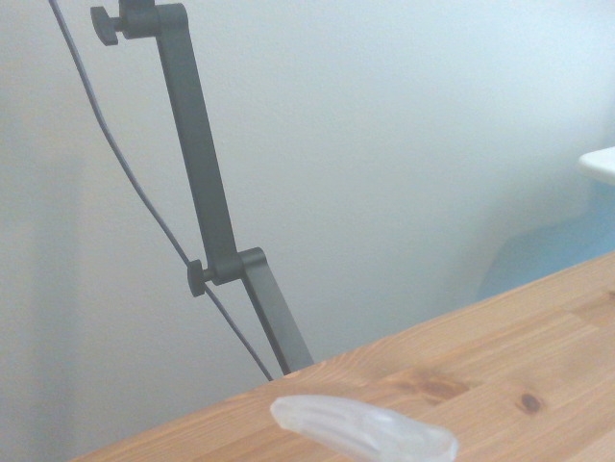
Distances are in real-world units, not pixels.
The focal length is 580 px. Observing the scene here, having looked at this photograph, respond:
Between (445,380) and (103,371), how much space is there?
42.8 centimetres

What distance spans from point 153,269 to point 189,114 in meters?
0.237

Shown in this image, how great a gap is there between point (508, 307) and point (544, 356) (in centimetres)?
7.3

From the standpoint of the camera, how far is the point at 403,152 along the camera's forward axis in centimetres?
80.4

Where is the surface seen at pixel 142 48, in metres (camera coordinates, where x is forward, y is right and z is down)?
(0.588, -0.162, -0.190)

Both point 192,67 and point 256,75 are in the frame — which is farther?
point 256,75

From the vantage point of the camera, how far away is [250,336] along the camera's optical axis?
78.6 centimetres

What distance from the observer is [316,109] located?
0.712 metres

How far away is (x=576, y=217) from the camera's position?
1.051m

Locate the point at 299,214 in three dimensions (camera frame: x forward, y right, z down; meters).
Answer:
(0.754, -0.007, -0.031)

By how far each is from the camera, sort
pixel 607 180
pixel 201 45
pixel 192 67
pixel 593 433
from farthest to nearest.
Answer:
pixel 607 180
pixel 201 45
pixel 192 67
pixel 593 433

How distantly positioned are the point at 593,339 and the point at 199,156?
0.369 m

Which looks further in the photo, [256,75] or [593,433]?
[256,75]

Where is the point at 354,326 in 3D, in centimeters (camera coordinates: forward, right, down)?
(87.5, 7.5, 13.4)

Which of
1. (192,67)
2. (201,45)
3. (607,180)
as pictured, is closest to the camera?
(192,67)

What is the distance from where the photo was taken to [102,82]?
57.9 cm

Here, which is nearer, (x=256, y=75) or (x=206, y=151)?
(x=206, y=151)

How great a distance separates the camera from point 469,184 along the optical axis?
88.9cm

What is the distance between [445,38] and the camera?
0.770 metres

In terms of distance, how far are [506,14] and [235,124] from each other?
1.389 ft

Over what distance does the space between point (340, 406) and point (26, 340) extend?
396mm

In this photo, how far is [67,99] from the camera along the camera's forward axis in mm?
573

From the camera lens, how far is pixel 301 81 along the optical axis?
0.688m
